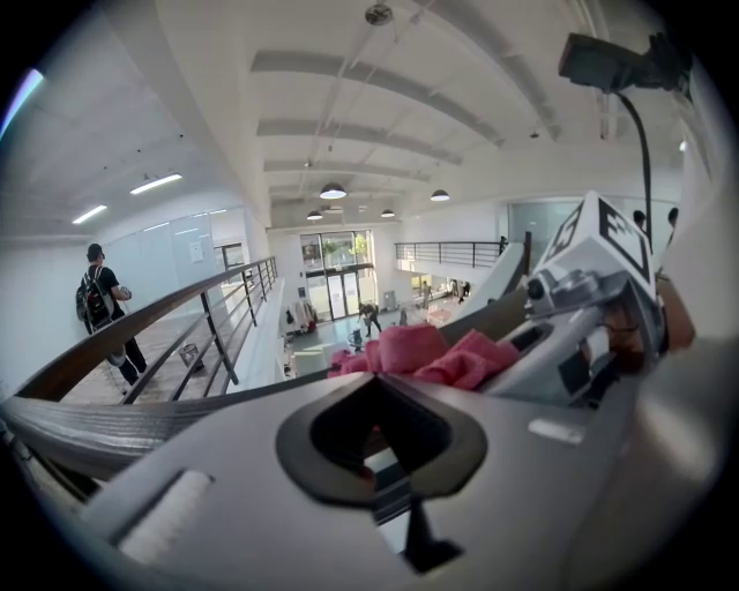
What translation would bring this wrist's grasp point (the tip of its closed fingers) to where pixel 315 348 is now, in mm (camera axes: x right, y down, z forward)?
(-2109, 2239, 6095)

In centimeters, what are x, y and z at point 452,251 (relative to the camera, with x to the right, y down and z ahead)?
(289.5, -131.5, 584.6)

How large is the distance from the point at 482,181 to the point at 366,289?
6588mm

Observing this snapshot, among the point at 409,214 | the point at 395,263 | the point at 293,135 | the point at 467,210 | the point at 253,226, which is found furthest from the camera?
the point at 395,263

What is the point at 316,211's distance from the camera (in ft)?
17.637

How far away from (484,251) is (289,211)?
282.32 inches

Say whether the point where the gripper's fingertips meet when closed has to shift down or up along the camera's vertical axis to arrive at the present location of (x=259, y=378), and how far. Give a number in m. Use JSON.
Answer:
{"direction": "down", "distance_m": 0.739}

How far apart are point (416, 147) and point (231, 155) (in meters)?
4.157

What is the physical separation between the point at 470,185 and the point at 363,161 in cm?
333.7

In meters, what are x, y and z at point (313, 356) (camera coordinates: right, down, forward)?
(-2.042, 2.426, 5.730)

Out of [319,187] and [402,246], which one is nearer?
[319,187]

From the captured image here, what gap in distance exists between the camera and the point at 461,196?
16.103 feet

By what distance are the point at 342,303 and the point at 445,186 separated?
21.574 feet

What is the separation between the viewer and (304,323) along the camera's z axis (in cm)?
712.2

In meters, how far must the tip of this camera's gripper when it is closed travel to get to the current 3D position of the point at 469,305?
3.144

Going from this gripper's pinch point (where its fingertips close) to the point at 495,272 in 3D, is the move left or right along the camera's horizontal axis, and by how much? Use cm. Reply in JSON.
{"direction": "right", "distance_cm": 247.6}

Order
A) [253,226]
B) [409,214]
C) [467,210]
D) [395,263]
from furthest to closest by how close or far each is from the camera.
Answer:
[395,263] → [409,214] → [467,210] → [253,226]

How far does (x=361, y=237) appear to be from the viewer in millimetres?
8068

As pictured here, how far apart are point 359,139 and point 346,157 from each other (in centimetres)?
108.0

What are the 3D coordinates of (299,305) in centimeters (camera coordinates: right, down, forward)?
(-301.0, 74.6, 696.3)

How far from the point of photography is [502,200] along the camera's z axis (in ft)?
12.788

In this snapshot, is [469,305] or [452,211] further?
[452,211]

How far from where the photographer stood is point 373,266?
8510 millimetres

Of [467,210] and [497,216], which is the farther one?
[467,210]

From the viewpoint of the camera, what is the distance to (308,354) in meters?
5.787

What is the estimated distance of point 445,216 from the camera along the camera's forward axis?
19.137ft

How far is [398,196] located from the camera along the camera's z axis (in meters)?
7.333
